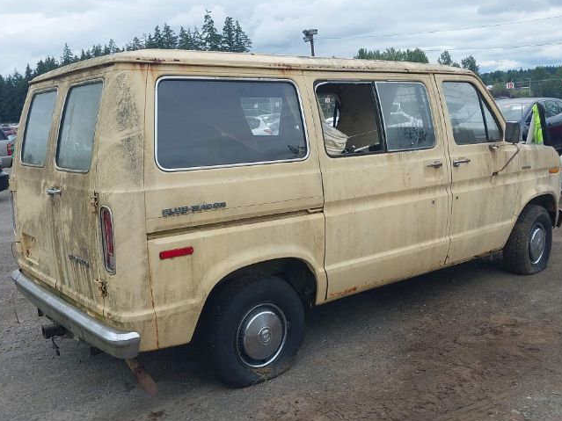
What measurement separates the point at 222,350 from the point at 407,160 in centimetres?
213

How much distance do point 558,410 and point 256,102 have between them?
274cm

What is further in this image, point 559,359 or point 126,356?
point 559,359

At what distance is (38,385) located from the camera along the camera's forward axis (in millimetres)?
4263

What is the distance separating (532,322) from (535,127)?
728 cm

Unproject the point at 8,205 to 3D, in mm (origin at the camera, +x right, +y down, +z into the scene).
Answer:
(-5839, -114, 12675)

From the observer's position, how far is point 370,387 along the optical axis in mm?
4034

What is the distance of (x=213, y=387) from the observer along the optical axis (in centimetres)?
410

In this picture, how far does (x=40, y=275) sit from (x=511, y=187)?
4.27 meters

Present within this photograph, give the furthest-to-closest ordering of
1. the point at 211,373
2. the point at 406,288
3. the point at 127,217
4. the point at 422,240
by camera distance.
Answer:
1. the point at 406,288
2. the point at 422,240
3. the point at 211,373
4. the point at 127,217

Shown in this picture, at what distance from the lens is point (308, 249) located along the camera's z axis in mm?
4146

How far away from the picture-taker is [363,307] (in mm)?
5563

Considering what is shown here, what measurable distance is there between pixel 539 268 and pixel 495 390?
2859 millimetres

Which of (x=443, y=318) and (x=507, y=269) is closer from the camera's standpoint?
(x=443, y=318)

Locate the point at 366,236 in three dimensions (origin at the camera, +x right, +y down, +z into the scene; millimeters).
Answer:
(646, 200, 4509)

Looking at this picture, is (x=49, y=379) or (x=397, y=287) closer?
(x=49, y=379)

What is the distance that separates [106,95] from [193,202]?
2.62 ft

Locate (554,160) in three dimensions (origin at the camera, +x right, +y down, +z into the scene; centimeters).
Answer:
(286, -53, 624)

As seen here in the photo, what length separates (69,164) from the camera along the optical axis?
12.5 feet

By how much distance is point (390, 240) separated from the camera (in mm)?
4686

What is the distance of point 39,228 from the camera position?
13.7ft

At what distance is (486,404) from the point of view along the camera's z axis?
3740mm

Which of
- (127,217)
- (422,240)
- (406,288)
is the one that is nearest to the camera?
(127,217)
